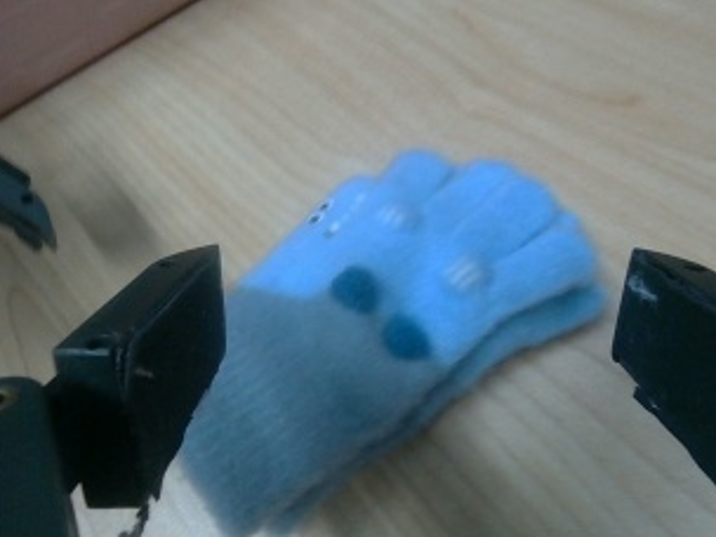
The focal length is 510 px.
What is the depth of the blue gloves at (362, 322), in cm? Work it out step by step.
True span ≈ 6.9 cm
Opposite edges: (298, 229), (430, 419)
Apparent span = √((430 − 298)² + (419 − 229)²) = 231 px
Depth = focal length × true span / apparent span = 510 × 6.9 / 231 = 15.2 cm
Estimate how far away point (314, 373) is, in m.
0.131
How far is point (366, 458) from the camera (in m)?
0.140
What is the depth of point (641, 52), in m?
0.213
